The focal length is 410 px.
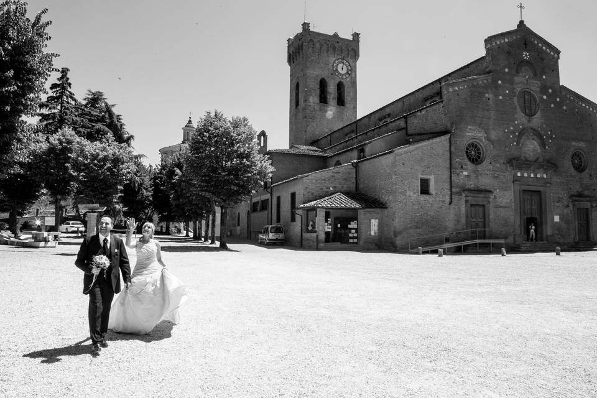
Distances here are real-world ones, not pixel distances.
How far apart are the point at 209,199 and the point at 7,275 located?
15207 millimetres

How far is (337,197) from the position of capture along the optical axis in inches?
1123

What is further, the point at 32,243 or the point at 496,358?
the point at 32,243

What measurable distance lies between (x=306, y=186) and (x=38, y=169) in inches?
840

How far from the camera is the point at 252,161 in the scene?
2644 cm

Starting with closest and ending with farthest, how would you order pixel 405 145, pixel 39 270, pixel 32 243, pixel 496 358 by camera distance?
pixel 496 358, pixel 39 270, pixel 32 243, pixel 405 145

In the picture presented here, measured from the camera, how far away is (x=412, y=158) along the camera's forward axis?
2719cm

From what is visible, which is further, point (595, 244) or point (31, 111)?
point (595, 244)

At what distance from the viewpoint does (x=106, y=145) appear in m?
31.7

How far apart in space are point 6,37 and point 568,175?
36084 millimetres

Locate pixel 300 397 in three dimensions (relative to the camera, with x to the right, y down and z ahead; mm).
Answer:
(22, 2025, 4160)

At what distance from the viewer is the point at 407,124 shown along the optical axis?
31.2 meters

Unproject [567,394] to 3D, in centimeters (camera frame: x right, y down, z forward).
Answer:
(287, 209, 434)

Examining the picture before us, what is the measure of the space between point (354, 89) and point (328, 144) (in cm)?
970

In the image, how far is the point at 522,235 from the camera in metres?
29.6

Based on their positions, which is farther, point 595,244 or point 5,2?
point 595,244

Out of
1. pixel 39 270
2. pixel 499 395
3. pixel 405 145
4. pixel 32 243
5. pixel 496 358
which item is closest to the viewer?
pixel 499 395

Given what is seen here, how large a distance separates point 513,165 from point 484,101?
5155mm

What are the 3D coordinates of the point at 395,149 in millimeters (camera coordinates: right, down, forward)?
(6395, -3270, 26906)

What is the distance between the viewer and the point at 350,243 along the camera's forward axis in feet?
91.4

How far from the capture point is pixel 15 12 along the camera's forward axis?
1565 centimetres

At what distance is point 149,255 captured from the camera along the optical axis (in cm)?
661

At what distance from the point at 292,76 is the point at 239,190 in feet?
97.7
